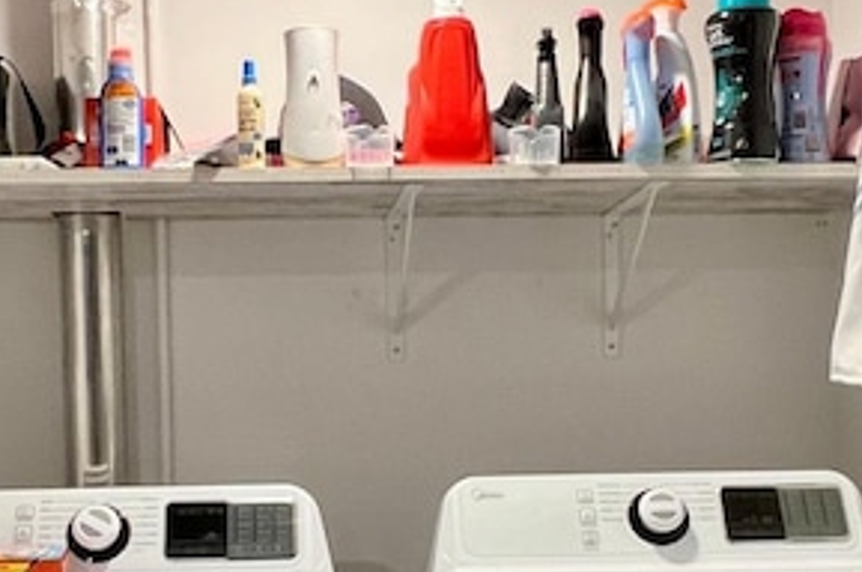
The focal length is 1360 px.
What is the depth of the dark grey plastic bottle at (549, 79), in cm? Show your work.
Endpoints: (548, 28), (548, 128)
Physical size ~ 16.8 cm
Size in the image = 128 - 28 = 100 px
Depth = focal length * physical size / size in the image = 1360 * 16.8 / 100 = 228.5 cm
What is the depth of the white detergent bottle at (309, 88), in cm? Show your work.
Endpoints: (312, 27), (312, 167)
Physical size ~ 22.1 cm
Size in the image = 167 - 27 = 140 px
Depth = focal length * physical size / size in the image = 1360 * 22.1 / 140 = 214.7 cm
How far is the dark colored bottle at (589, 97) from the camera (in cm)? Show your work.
Endpoints: (589, 11), (589, 164)
Physical size ~ 24.9 cm
Size in the image = 164 - 11 = 153 px
Depth = focal length * physical size / size in the image = 1360 * 24.9 / 153 = 221.3 cm
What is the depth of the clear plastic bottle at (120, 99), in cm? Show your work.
Endpoints: (119, 45), (121, 169)
Physical size ~ 19.8 cm
Size in the image = sqrt((121 - 119)**2 + (169 - 45)**2) = 124 px
Depth = focal length * physical size / size in the image = 1360 * 19.8 / 124 = 217.2 cm
